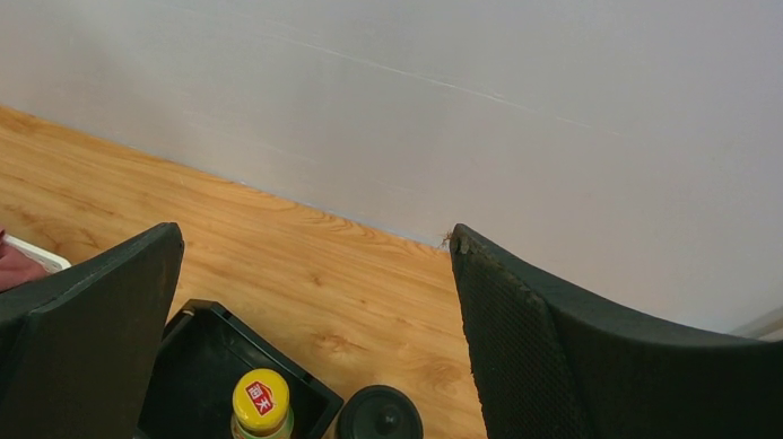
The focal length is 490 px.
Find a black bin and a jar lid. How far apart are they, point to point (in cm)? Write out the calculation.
Black bin: pixel (194, 372), depth ≈ 46.7 cm
Jar lid: pixel (377, 421), depth ≈ 35.3 cm
Gap across the image ≈ 16.6 cm
Depth gap = 46.7 - 35.3 = 11.4 cm
Distance = √(gap across the image² + depth gap²) = √(16.6² + 11.4²) = 20.1 cm
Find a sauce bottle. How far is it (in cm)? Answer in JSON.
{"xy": [261, 405], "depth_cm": 28.1}
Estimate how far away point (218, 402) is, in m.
0.45
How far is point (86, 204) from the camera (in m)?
0.57
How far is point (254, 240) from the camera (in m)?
0.56
